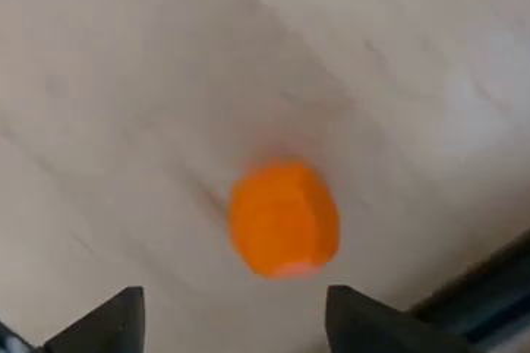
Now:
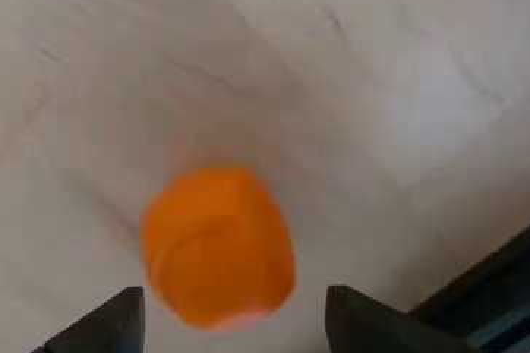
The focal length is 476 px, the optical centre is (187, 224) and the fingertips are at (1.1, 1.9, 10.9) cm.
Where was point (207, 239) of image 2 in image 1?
[274, 210]
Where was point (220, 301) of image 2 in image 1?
[281, 257]
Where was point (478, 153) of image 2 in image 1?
[497, 156]
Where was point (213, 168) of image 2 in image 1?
[281, 161]
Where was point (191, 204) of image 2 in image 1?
[262, 182]
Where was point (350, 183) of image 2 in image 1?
[390, 177]
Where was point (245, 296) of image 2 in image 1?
[299, 255]
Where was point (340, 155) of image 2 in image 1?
[381, 155]
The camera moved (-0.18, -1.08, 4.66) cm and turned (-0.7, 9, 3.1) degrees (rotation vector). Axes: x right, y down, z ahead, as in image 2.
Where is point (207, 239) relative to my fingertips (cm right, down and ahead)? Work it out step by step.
Same point in image 1: (274, 210)
Lens distortion: small
Without the rotation = (274, 210) rotated by (0.7, -9, -3.1) degrees = (197, 202)
Disparity in y = 202 - 239 = -37 px
Pixels from centre = 202 - 224 = -22 px
Depth = (focal length * move down - pixels from centre * move ahead) / disparity = (476 * (-1.08) - (-22) * 4.66) / (-37) = (-514.08 - (-102.52)) / (-37) = -411.56 / (-37) = 11.1 cm
Right of the camera = (x - centre x) * depth / focal length = (207 - 187) * 11.1 / 476 = 0.5 cm
Down from the camera = (y - centre y) * depth / focal length = (239 - 224) * 11.1 / 476 = 0.3 cm
From the fingertips = (right, down, depth) - fingertips = (0.5, 0.3, 11.1) - (1.1, 1.9, 10.9) = (-0.6, -1.6, 0.2) cm
Between the fingers? maybe
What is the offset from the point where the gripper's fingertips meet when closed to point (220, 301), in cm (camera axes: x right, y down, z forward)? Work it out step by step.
Same point in image 1: (281, 257)
Lens distortion: small
Without the rotation = (281, 257) rotated by (0.7, -9, -3.1) degrees = (206, 248)
Disparity in y = 248 - 301 = -53 px
Pixels from centre = 248 - 224 = 24 px
Depth = (focal length * move down - pixels from centre * move ahead) / disparity = (476 * (-1.08) - 24 * 4.66) / (-53) = (-514.08 - 111.84) / (-53) = -625.92 / (-53) = 11.8 cm
Right of the camera = (x - centre x) * depth / focal length = (220 - 187) * 11.8 / 476 = 0.8 cm
Down from the camera = (y - centre y) * depth / focal length = (301 - 224) * 11.8 / 476 = 1.9 cm
From the fingertips = (right, down, depth) - fingertips = (0.8, 1.9, 11.8) - (1.1, 1.9, 10.9) = (-0.3, 0.0, 0.9) cm
Between the fingers? maybe
